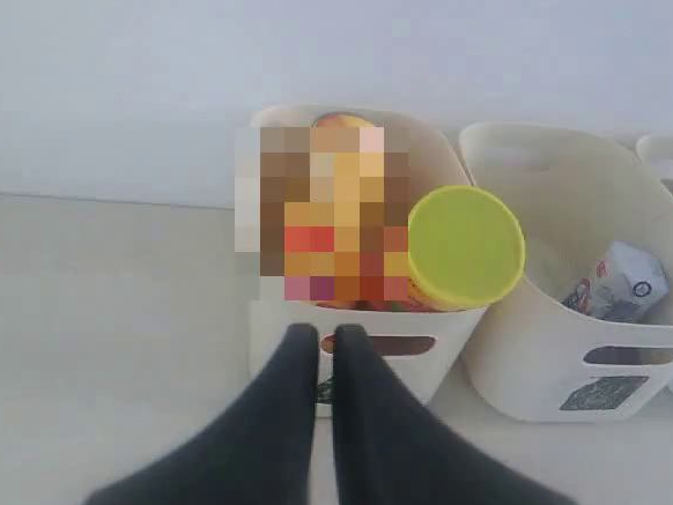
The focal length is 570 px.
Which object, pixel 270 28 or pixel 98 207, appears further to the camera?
pixel 98 207

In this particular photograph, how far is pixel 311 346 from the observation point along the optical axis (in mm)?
104

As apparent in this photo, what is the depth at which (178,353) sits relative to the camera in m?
0.490

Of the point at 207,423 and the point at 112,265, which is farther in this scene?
the point at 112,265

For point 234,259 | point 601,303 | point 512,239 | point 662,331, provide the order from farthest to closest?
1. point 234,259
2. point 601,303
3. point 662,331
4. point 512,239

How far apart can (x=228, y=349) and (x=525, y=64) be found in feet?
1.239

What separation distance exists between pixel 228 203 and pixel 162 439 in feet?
0.882

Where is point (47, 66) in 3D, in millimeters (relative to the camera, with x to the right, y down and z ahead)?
(-249, -161, 491)

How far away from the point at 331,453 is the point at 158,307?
0.669 feet

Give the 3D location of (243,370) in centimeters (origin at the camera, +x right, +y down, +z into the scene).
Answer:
(-7.9, 10.0, 48.7)

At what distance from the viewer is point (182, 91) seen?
1.702ft

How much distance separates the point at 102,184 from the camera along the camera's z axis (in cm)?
58.7

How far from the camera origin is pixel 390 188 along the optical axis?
1.833 feet

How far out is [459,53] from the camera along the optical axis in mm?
517

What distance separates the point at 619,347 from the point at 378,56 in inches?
12.22

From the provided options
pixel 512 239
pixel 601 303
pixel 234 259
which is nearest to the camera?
pixel 512 239

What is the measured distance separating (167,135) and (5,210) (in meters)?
0.189

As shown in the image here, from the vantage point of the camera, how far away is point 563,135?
57.0cm

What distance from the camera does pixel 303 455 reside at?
0.241ft

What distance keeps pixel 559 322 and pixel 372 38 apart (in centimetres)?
28.5

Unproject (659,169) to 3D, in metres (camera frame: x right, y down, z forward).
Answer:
(0.349, -0.090, 0.620)

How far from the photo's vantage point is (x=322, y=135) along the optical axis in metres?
0.509
